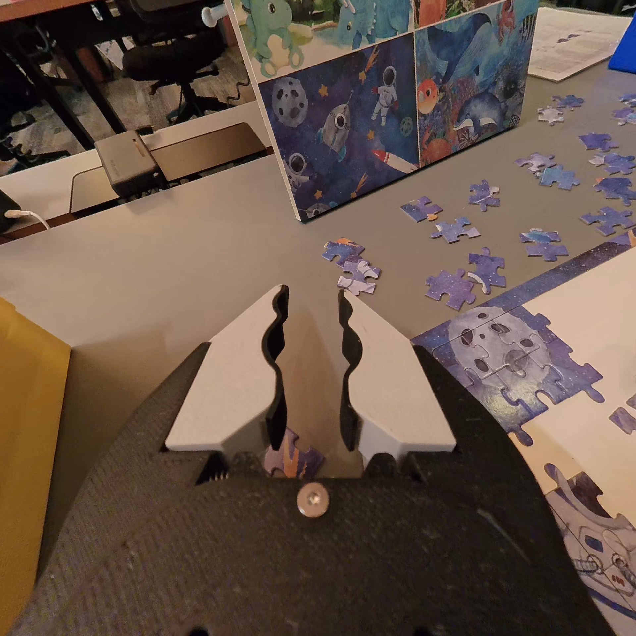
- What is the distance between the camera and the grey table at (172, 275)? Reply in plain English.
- The grey table at (172, 275) is at a depth of 25.3 cm.
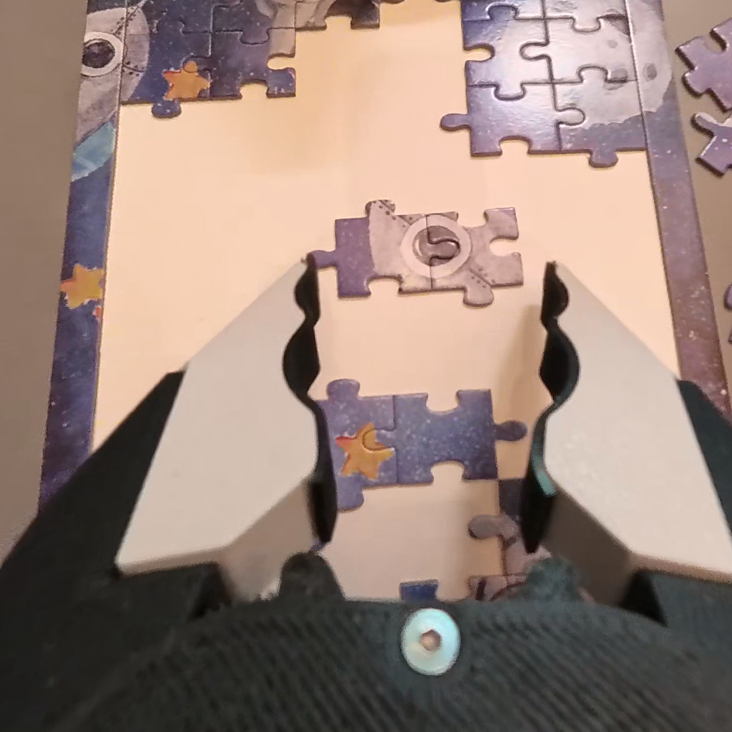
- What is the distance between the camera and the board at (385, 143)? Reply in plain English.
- The board at (385, 143) is at a depth of 16.6 cm.
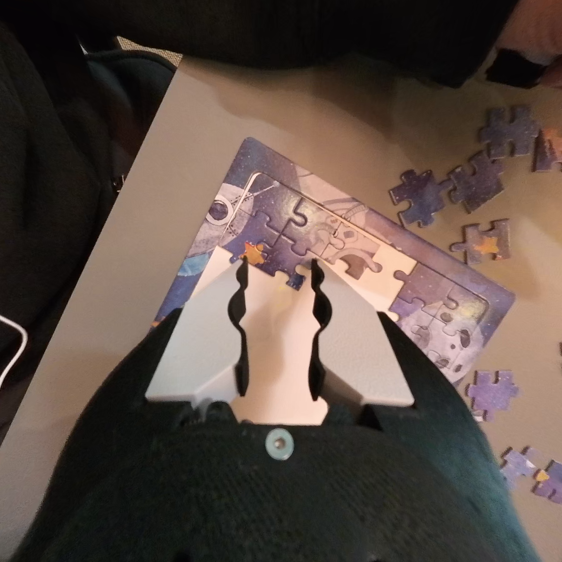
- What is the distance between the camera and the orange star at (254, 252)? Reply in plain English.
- The orange star at (254, 252) is at a depth of 15.8 cm.
